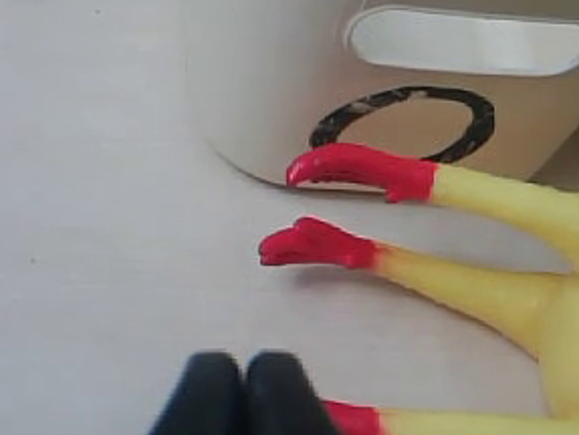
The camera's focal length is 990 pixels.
The point at column 454, row 293 is how far from the camera? -> It's roughly 36.6 cm from the lens.
how far between the point at column 237, row 174 and the point at column 479, row 158 -> I get 9.5 cm.
Looking at this photo, what's the depth of the point at column 33, row 184? -> Close to 37.7 cm.
Depth reading at the point at column 479, row 158? -> Approximately 37.9 cm.
Estimate the distance between the camera and the point at column 305, row 178. -> The camera is 32.8 cm from the point at column 305, row 178.
The point at column 446, row 305 or the point at column 481, row 194, farther from camera? -> The more distant is the point at column 446, row 305.
How much distance lies between the point at column 446, row 305 and the point at column 481, row 194, point to point? -> My estimate is 8.1 cm.
how far the point at column 305, row 178 from the point at column 33, row 184 -> Approximately 11.5 cm.
